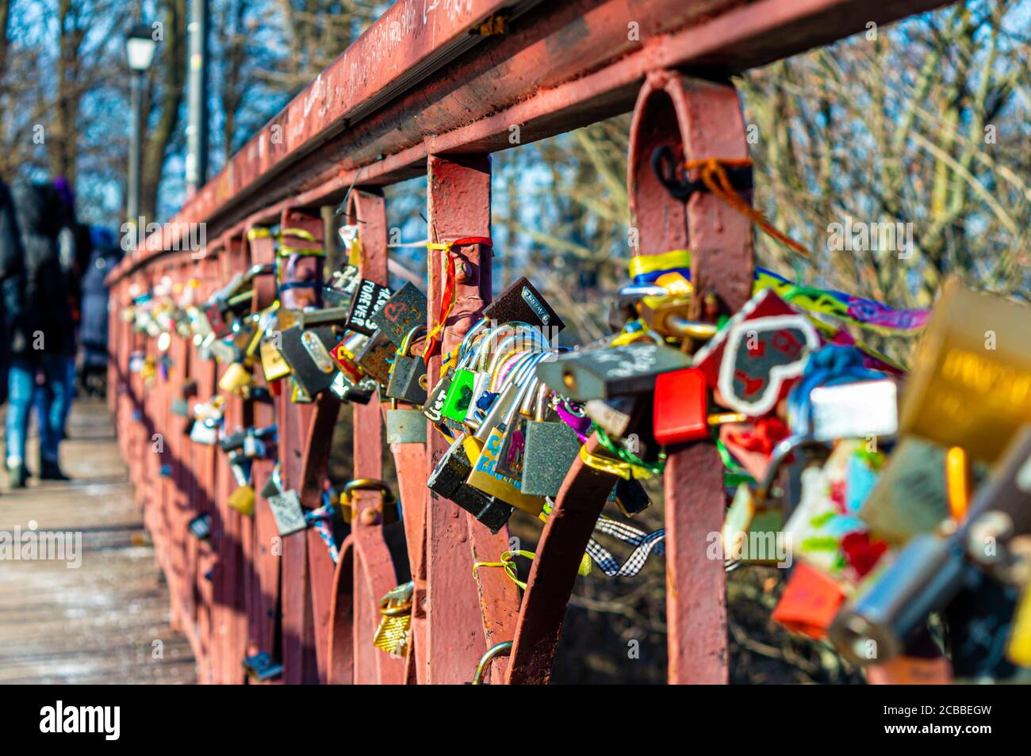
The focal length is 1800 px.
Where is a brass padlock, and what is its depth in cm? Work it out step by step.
Location: (408, 372)
Opposite edges: (406, 402), (412, 329)
Size in pixels = sqrt((412 - 406)^2 + (402 - 329)^2) = 73 px
True size: about 6.4 cm
Depth = focal length * true size / size in pixels = 1800 * 6.4 / 73 = 157.8 cm
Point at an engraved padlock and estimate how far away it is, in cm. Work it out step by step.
Location: (547, 450)
Opposite edges: (545, 495), (546, 388)
Size in pixels = sqrt((546 - 545)^2 + (495 - 388)^2) = 107 px
True size: about 7.5 cm
Depth = focal length * true size / size in pixels = 1800 * 7.5 / 107 = 126.2 cm
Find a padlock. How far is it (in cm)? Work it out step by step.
Location: (611, 370)
Opposite edges: (542, 380), (689, 360)
Size in pixels = sqrt((689 - 542)^2 + (380 - 360)^2) = 148 px
True size: about 8.6 cm
Depth = focal length * true size / size in pixels = 1800 * 8.6 / 148 = 104.6 cm
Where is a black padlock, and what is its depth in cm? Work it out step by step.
Location: (465, 492)
Opposite edges: (439, 460), (501, 528)
Size in pixels = sqrt((501 - 439)^2 + (528 - 460)^2) = 92 px
True size: about 7.1 cm
Depth = focal length * true size / size in pixels = 1800 * 7.1 / 92 = 138.9 cm
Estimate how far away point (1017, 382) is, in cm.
88.4
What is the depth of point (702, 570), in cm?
107.4
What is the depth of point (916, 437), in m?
0.89
